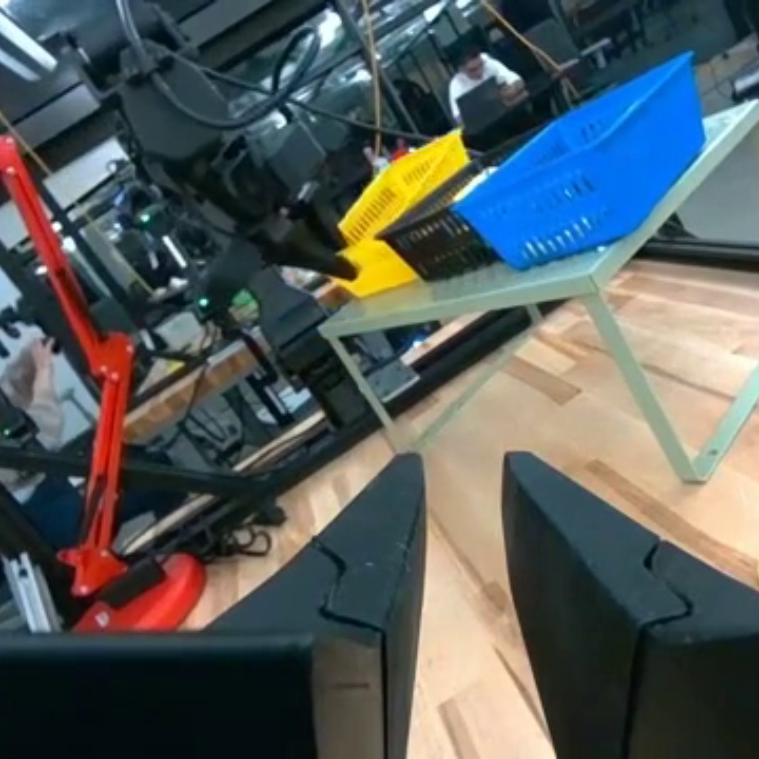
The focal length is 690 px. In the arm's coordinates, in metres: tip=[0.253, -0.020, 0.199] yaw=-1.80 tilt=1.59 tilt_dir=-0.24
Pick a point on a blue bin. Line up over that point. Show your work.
Blue bin: at (570, 197)
Going straight down, the gripper lands: below the image
Offset right in the image ~ 0.077 m
Offset up in the image ~ 0.299 m
Image right, in the arm's axes = (cos(yaw), sin(yaw)) = (cos(-1.80), sin(-1.80)) = (-0.227, -0.974)
Image up, in the arm's axes = (-sin(yaw), cos(yaw)) = (0.974, -0.227)
Move = offset right * image right + offset up * image up = 0.077 * (-0.227, -0.974) + 0.299 * (0.974, -0.227) = (0.274, -0.143) m
Target = tip + move = (0.253, -0.020) + (0.274, -0.143) = (0.527, -0.163) m
Length of the move = sqrt(0.274**2 + (-0.143)**2) = 0.309 m
Lined up before the move (within 0.02 m)? 0.309 >= 0.02, so no
